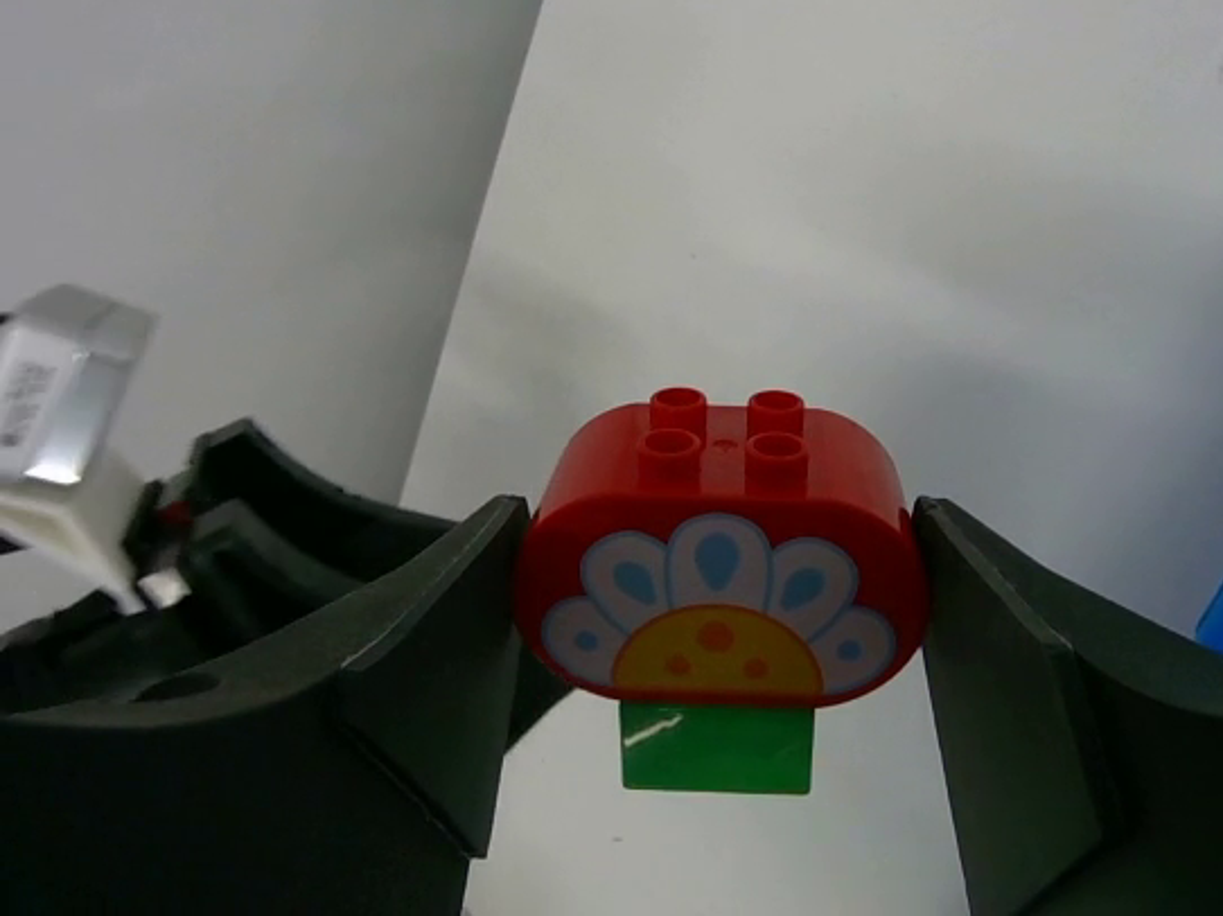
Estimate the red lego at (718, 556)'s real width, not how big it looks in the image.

~0.056m

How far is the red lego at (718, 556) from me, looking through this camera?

~0.127m

